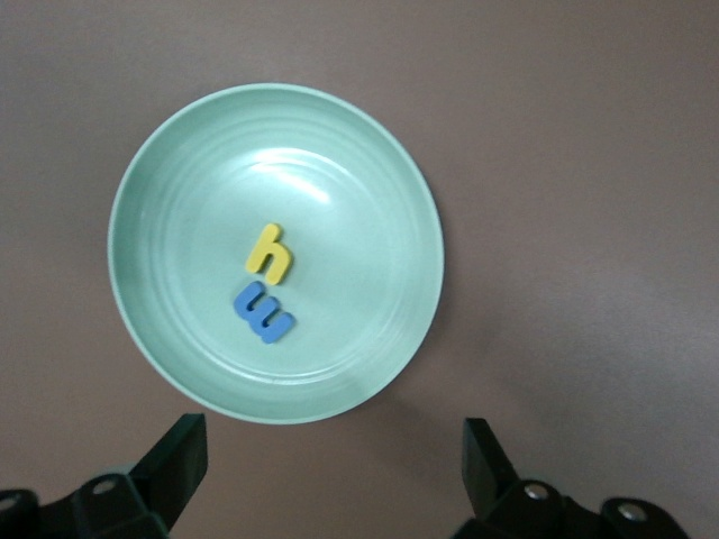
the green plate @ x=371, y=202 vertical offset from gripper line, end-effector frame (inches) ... up by 3.8
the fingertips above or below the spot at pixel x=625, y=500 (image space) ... above
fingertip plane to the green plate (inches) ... 4.2
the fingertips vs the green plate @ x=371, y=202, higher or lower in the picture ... lower
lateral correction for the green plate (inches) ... right by 0.6
